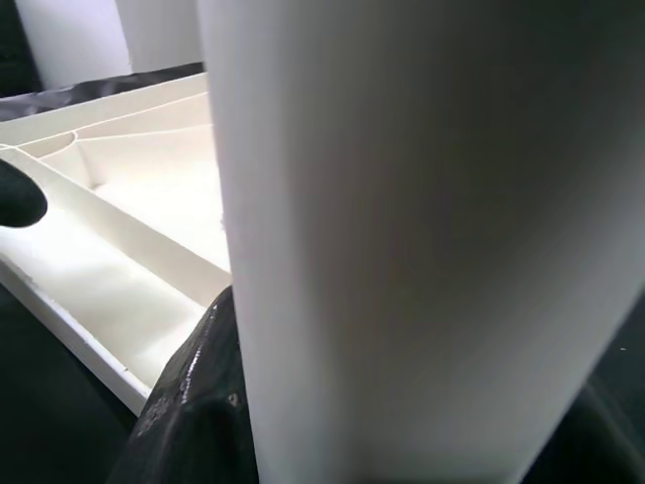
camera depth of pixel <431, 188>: 46 mm
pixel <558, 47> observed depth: 40 mm
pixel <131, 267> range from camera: 204 mm
